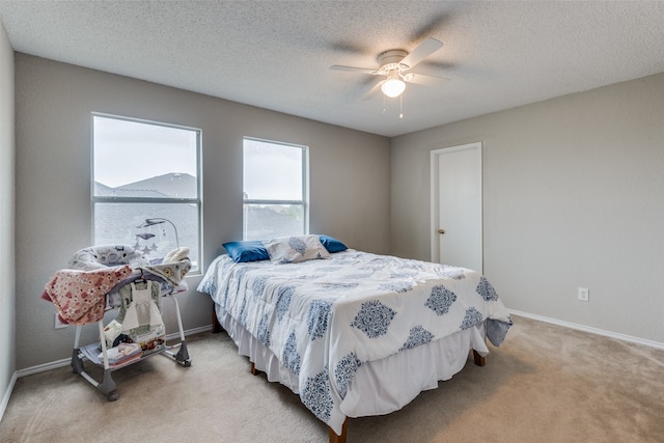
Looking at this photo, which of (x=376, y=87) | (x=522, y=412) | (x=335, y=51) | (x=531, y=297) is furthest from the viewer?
(x=531, y=297)

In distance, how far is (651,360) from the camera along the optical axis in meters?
2.54

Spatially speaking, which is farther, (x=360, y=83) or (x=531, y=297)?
(x=531, y=297)

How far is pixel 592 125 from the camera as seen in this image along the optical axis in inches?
124

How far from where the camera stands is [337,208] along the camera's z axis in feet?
14.5

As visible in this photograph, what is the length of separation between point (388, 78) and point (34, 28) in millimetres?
2473

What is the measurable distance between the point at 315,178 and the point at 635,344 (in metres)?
3.68

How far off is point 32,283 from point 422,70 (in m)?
3.61

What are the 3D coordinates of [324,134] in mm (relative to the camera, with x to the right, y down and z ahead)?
(-106, -1193, 4262)

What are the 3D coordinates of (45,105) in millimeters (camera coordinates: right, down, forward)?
(-2274, -921, 2469)

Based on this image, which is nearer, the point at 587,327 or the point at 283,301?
the point at 283,301

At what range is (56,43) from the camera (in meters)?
2.27

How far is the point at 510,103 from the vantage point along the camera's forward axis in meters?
3.54

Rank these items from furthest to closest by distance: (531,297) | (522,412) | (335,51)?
(531,297), (335,51), (522,412)

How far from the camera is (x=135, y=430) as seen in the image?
1756 mm

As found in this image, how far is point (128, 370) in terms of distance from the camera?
94.9 inches

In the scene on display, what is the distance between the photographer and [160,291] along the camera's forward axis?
236cm

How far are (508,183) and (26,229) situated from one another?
4.72 metres

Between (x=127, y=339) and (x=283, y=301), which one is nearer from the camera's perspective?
(x=283, y=301)

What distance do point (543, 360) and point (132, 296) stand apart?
10.5 ft

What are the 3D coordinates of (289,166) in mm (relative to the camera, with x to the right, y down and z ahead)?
(-540, -706, 4000)

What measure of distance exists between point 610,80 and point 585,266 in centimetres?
181

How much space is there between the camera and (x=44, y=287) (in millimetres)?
2475
